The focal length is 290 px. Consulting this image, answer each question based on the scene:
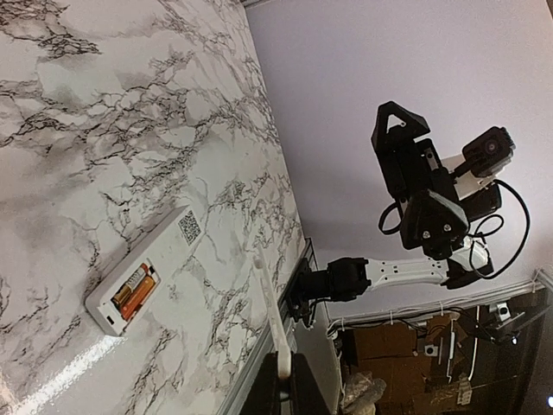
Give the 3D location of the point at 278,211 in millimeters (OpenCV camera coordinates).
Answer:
(-7, -5, 616)

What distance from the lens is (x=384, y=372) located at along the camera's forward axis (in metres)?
2.179

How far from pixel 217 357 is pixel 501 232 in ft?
2.670

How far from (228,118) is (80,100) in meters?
0.289

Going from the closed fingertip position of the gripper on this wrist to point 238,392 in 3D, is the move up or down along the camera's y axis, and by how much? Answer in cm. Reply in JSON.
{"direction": "down", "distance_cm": 16.9}

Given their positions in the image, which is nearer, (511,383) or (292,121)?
(292,121)

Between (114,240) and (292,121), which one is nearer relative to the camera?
(114,240)

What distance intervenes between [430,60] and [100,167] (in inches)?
31.14

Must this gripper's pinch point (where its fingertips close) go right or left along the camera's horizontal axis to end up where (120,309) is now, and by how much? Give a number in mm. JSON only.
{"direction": "left", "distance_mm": 112}

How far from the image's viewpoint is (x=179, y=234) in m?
0.253

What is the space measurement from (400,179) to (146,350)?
29.3 centimetres

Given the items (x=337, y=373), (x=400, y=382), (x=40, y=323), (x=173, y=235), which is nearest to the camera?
(x=40, y=323)

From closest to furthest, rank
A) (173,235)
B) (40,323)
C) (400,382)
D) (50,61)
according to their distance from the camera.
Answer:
(40,323) < (50,61) < (173,235) < (400,382)

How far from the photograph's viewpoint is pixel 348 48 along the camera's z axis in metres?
0.686

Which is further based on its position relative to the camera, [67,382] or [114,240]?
[114,240]

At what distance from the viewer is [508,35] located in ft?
1.806

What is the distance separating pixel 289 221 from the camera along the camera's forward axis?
26.45 inches

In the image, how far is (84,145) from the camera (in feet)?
0.608

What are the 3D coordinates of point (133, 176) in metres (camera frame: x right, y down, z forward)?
(-0.132, -0.033, 0.236)

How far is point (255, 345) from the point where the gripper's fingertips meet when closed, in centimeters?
32.6

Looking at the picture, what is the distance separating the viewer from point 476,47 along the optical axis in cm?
59.1

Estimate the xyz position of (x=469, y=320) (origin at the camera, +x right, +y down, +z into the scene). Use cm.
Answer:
(59.3, 33.6, 75.0)

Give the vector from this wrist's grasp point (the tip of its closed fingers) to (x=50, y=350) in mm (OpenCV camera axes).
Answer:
(-143, 31, 34)

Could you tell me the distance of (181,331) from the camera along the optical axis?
0.253 m

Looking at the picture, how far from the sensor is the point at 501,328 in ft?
2.096

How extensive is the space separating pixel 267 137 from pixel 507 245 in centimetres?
75.2

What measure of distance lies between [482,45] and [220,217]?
81.9 cm
